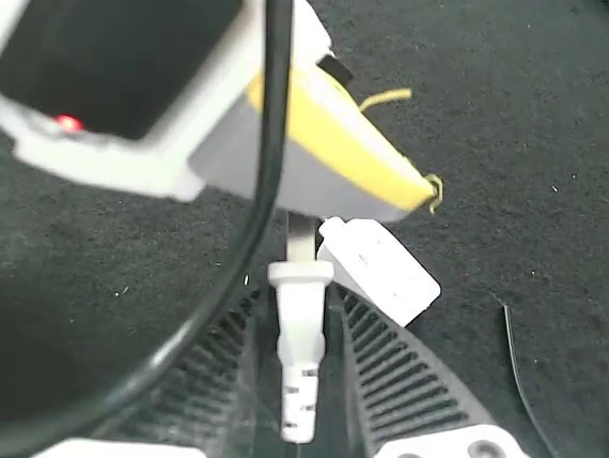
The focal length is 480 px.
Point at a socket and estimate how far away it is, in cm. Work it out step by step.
Location: (381, 269)
Edge pixels: (323, 222), (422, 311)
Size in the image = √((422 - 323)² + (311 - 222)²) = 133 px
Physical size ≈ 5.5 cm
Depth = focal length × physical size / size in the image = 480 × 5.5 / 133 = 19.8 cm
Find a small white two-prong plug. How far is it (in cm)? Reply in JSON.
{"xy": [299, 348], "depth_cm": 12.0}
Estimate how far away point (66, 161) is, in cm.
8.4
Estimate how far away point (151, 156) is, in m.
0.087
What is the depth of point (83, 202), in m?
0.202
